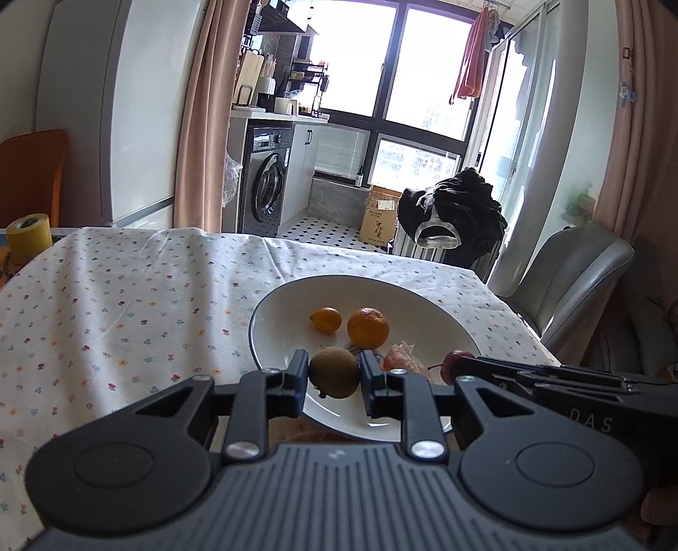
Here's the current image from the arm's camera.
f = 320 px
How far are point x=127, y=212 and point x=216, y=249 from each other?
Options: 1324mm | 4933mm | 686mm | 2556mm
686mm

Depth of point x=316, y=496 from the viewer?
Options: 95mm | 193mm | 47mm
47mm

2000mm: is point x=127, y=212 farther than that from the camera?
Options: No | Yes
No

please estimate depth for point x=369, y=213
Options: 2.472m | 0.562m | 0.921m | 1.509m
2.472m

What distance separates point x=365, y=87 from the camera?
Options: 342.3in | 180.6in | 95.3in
95.3in

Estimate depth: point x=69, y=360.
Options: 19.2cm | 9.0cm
19.2cm

